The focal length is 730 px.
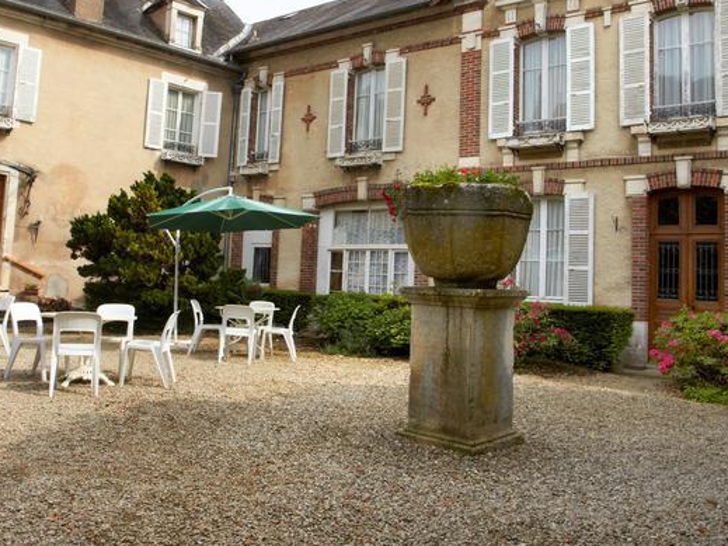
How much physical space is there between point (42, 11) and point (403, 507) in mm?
11675

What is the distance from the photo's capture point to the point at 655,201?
392 inches

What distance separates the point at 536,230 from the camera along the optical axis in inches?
430

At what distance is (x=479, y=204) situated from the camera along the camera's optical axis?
14.4 feet

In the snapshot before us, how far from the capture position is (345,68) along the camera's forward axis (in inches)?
509

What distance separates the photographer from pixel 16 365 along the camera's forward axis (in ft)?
24.7

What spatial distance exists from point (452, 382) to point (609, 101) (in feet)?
23.5

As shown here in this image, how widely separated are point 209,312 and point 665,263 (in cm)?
668

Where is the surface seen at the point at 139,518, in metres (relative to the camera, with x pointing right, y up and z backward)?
(-0.97, -1.05, -3.19)

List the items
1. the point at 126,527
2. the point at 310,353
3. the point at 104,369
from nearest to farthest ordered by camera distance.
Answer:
the point at 126,527 < the point at 104,369 < the point at 310,353

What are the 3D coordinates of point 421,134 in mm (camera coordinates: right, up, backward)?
(954, 2346, -12025)

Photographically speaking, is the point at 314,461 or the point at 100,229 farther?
the point at 100,229

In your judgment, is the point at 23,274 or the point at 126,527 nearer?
the point at 126,527

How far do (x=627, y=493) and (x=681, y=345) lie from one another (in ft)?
14.4

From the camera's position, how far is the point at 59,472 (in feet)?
12.5

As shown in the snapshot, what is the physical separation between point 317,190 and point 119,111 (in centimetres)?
402

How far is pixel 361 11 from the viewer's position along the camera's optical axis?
1367 centimetres

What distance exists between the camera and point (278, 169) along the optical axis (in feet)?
45.3

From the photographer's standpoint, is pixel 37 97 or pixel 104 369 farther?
pixel 37 97

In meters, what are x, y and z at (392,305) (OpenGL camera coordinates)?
(0.38, -0.42, -10.07)

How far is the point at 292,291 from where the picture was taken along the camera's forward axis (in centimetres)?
1263

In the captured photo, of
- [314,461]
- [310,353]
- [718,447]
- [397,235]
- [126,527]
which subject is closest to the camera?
[126,527]

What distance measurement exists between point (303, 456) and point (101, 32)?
11034 mm
